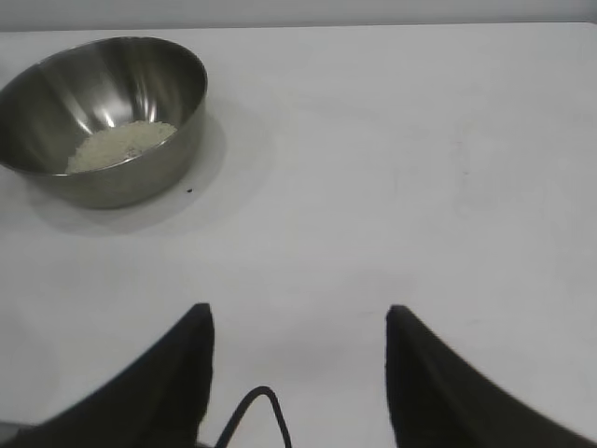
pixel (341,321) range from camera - 34.7cm
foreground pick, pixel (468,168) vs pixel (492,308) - Pixel (492,308)
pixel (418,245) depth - 38.6cm
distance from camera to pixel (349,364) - 32.5cm
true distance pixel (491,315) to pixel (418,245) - 7.5cm
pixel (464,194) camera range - 41.9cm
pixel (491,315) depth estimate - 34.2cm
